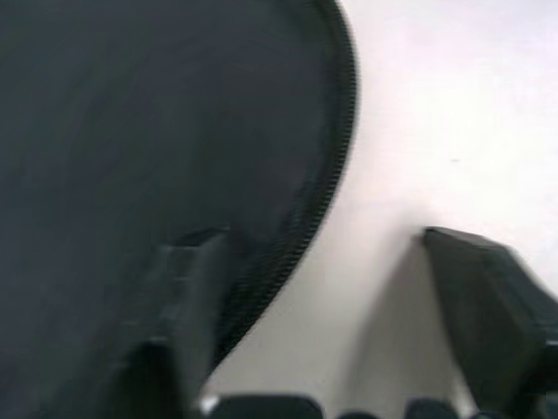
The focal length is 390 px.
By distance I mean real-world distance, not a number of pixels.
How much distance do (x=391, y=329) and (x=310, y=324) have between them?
0.072 ft

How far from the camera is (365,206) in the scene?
115 millimetres

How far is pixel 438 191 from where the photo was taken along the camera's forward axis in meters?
0.117

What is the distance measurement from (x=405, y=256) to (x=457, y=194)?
0.087ft

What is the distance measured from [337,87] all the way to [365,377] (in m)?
0.085

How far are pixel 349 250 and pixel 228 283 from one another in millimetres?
36

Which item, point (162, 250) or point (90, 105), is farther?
point (90, 105)

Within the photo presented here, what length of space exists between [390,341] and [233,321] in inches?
1.65

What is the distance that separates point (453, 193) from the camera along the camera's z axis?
0.117 m

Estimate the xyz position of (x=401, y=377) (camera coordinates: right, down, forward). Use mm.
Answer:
(32, 43, 98)

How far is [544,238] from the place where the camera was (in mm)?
108

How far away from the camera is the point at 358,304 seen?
0.347 ft

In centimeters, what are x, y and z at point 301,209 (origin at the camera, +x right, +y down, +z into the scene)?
(0.6, 0.0, 10.6)

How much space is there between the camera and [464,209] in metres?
0.114

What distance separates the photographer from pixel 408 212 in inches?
4.52

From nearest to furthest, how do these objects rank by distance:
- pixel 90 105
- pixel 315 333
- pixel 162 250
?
pixel 162 250, pixel 315 333, pixel 90 105

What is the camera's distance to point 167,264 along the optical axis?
2.88 inches

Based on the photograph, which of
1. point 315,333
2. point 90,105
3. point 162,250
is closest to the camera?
point 162,250

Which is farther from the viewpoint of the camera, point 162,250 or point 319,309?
point 319,309

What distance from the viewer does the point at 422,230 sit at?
113 mm

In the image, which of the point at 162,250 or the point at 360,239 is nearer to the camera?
the point at 162,250

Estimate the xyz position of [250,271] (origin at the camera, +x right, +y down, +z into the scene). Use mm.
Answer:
(-7, 16, 99)

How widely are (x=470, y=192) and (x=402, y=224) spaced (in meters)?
0.024
